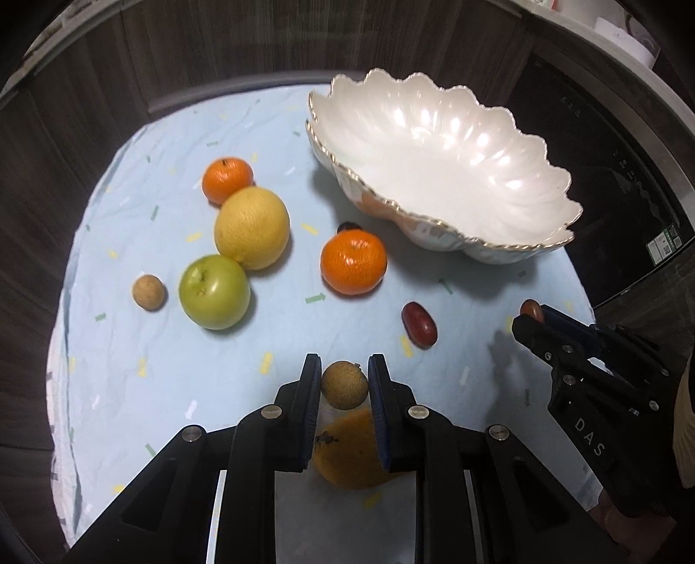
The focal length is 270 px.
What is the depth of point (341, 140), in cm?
23.3
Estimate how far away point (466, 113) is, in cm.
26.6
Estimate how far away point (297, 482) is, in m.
0.136
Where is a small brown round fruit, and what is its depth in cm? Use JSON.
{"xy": [345, 385], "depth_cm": 11.1}
